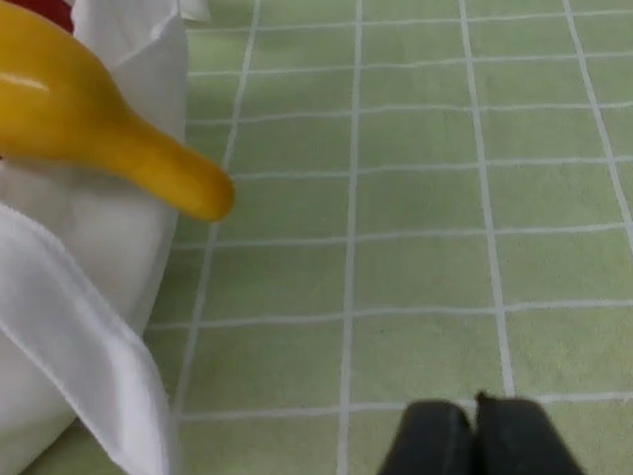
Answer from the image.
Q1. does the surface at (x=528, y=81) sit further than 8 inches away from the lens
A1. Yes

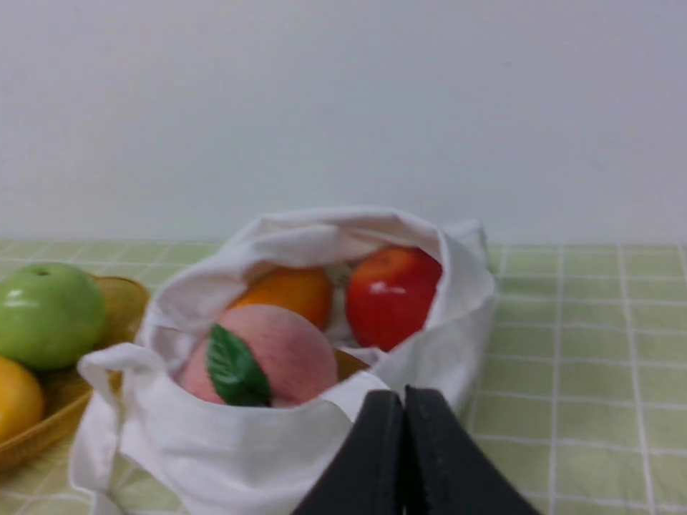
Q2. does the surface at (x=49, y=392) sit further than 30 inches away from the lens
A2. No

